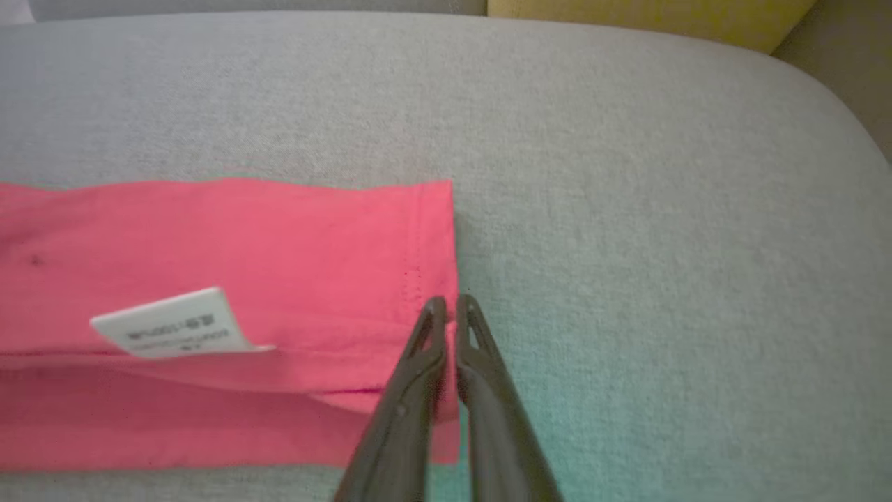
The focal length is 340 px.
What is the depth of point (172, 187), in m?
0.157
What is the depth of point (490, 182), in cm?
17.3
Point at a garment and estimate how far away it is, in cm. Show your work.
Pixel: (326, 259)
Edge pixels: (225, 180), (230, 464)
Apparent span = √((230 - 225)² + (464 - 180)²) = 284 px
True span ≈ 12.3 cm
Distance from the camera = focal length · true span / apparent span = 340 · 12.3 / 284 = 14.7 cm
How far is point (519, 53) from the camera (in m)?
0.224
